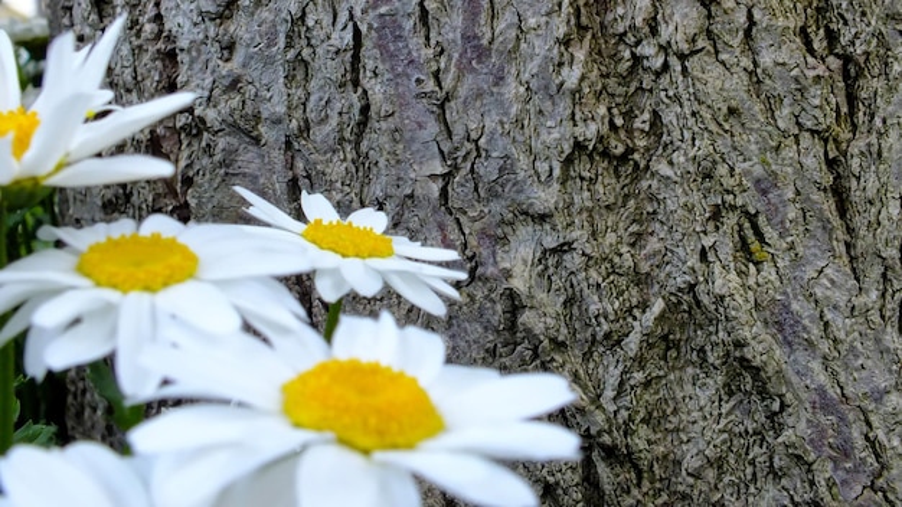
Input: Tell me how far into the scene the yellow disc floret at (362, 405) sits, measured from the camera. (Unit: meters) No need to be exact. Answer in JSON.
Output: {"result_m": 0.22}
Input: how far is it the white daisy flower at (360, 254) to the surface at (417, 0)
(Unit: meters) No need to be exact. Answer in JSON.
Output: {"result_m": 0.12}
Input: Quick sanity check: the white daisy flower at (360, 254) more than 0.23 m out from the camera? Answer in JSON.
Output: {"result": true}
Input: does the camera sit more than 0.4 m from the white petal at (209, 429)
Answer in JSON.
Output: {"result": false}
